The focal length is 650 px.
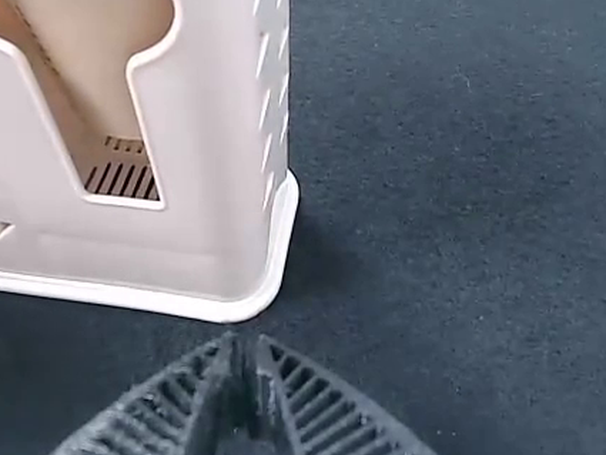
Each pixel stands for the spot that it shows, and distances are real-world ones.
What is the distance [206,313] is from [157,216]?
0.05 meters

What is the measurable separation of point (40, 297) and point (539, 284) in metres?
0.17

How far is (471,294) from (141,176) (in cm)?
11.4

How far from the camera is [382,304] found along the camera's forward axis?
0.21 meters

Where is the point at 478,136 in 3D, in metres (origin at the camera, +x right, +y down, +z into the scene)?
(0.069, -0.036, 0.260)

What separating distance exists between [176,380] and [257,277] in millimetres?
96

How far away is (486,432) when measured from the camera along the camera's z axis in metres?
0.19

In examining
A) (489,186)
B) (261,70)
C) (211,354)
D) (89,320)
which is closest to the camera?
(211,354)

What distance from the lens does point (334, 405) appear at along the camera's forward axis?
107 millimetres

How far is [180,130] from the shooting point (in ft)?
0.46

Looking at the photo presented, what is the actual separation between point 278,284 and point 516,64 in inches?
5.97

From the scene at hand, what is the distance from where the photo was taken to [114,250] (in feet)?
0.61

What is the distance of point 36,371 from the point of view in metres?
0.20

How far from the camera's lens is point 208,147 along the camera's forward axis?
14.6 centimetres

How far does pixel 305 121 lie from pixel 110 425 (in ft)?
0.61

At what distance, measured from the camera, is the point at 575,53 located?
0.29 metres

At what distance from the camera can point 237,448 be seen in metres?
0.18

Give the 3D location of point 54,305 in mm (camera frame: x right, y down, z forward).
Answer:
(-83, 26, 214)

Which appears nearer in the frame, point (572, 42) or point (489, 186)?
point (489, 186)

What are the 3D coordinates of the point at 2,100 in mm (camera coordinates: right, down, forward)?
(-67, -28, 142)

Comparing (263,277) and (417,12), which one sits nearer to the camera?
(263,277)

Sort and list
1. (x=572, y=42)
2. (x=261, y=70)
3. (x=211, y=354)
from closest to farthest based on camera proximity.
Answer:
(x=211, y=354)
(x=261, y=70)
(x=572, y=42)

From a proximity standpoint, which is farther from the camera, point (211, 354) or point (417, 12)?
point (417, 12)
